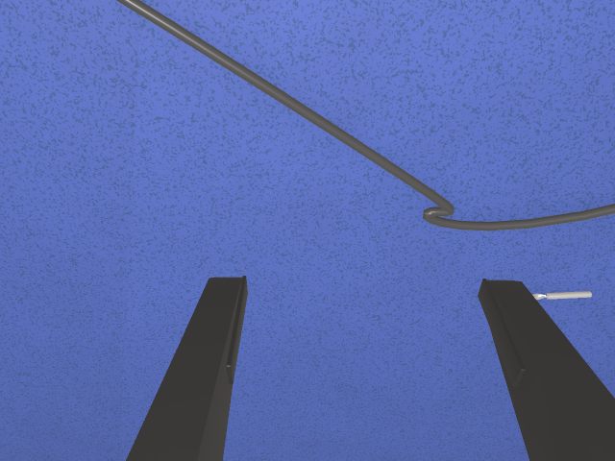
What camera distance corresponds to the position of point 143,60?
0.242 meters

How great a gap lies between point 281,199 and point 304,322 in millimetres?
117

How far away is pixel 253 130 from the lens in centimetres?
26.5

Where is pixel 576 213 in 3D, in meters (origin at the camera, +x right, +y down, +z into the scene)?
(0.167, -0.010, 0.291)

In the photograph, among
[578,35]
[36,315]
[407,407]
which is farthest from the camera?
[407,407]

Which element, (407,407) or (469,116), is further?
(407,407)

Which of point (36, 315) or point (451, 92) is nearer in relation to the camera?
point (451, 92)

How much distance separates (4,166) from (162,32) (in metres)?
0.137

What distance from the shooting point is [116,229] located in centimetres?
31.3

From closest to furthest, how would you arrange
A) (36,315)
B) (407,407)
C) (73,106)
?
(73,106) < (36,315) < (407,407)

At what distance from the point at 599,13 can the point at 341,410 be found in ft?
1.208

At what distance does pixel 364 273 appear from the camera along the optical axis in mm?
332

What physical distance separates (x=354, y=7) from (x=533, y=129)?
121 mm

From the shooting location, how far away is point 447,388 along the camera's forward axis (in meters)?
0.417

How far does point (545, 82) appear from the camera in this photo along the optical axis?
243 mm

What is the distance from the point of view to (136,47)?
0.780 ft

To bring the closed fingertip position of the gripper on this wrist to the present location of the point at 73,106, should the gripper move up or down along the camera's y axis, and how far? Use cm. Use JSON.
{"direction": "up", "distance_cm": 7.9}

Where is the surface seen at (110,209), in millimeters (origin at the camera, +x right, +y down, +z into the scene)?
(-128, -13, 303)

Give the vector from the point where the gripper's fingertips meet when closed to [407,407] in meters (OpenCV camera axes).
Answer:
(0.083, 0.155, 0.349)

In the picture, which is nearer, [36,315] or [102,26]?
[102,26]

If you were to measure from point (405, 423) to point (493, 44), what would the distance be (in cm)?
35.8

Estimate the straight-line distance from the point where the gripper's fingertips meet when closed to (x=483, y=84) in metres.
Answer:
0.196

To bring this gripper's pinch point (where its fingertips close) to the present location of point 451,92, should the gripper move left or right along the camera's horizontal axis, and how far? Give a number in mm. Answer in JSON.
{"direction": "right", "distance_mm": 66}

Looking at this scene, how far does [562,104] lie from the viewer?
0.250 m

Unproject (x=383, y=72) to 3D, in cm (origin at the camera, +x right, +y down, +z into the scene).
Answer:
(4.0, -8.2, 24.2)

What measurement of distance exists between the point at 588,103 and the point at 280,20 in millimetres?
168

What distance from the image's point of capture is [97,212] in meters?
0.304
